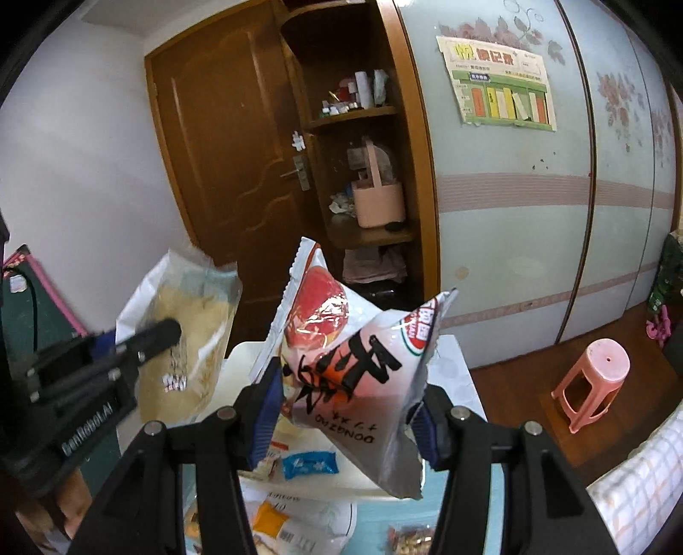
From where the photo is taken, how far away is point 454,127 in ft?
1.867

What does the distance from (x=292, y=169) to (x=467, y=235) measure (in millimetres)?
914

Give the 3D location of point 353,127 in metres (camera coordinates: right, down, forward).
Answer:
(0.055, -0.785, 1.052)

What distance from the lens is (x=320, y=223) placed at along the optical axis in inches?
53.72

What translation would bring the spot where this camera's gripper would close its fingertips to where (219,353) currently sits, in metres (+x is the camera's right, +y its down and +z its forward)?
(-0.088, 0.006, 0.039)

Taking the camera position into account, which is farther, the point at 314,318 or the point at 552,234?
the point at 552,234

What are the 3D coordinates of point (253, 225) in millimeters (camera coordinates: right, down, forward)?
(-498, -385, 1373)

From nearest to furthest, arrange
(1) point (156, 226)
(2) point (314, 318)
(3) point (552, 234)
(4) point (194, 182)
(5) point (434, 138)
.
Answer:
(2) point (314, 318) < (5) point (434, 138) < (3) point (552, 234) < (1) point (156, 226) < (4) point (194, 182)

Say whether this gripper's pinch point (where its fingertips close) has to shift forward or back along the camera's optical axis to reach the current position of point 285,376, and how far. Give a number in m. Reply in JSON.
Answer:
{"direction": "back", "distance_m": 0.031}

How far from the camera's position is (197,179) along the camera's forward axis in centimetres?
121.1

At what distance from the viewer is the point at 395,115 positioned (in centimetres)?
61.4

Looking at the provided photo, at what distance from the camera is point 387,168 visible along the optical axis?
2.608 ft

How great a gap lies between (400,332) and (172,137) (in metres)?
1.653

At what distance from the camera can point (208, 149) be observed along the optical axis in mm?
1123

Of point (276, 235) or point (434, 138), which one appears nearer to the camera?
point (434, 138)

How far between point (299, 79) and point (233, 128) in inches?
16.63

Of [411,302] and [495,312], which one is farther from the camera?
[411,302]

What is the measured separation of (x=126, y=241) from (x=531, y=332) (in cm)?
192.4

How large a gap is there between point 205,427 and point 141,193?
4.732ft

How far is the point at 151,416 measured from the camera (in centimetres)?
12.3

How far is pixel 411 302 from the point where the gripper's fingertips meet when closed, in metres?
1.019

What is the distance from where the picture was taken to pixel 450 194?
67.8 cm

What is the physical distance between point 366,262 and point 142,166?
50.76 inches

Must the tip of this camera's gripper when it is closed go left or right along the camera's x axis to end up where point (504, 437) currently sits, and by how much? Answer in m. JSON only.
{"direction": "right", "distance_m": 0.049}

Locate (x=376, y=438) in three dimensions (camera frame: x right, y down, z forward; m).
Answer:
(0.011, 0.047, 0.075)

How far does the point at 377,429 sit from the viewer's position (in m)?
0.075

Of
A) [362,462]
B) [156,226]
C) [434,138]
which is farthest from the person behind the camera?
[156,226]
